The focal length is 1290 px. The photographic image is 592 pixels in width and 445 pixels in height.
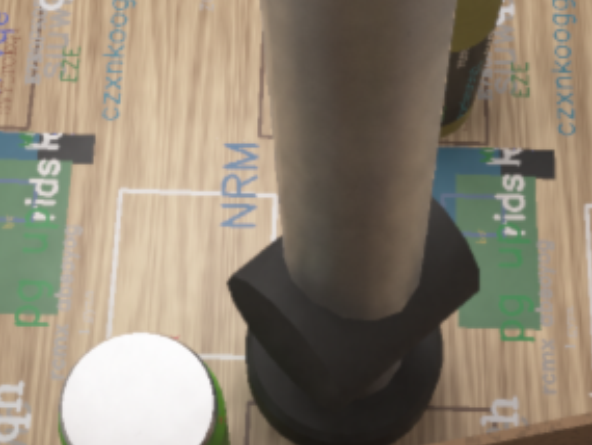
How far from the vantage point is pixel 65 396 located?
57.2 cm

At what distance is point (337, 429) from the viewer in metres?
0.65

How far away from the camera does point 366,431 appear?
0.65 metres

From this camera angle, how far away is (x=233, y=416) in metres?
0.69

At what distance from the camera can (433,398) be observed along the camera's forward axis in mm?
692

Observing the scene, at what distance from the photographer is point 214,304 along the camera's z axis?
71.2 centimetres

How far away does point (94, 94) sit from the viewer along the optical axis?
2.513 feet

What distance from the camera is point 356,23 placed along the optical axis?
367 millimetres
